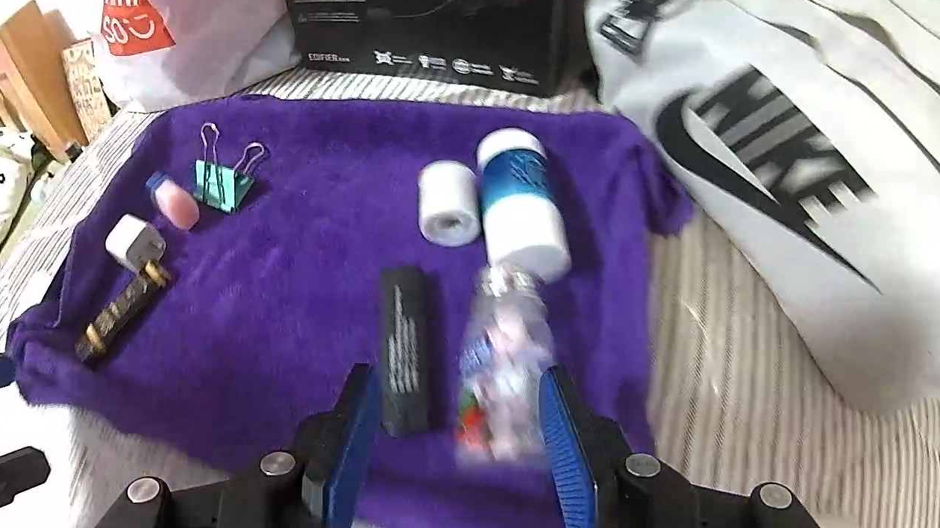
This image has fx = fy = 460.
Jaw opening for the white cylinder @ 523,222? Round it.
=> Roughly 3 centimeters
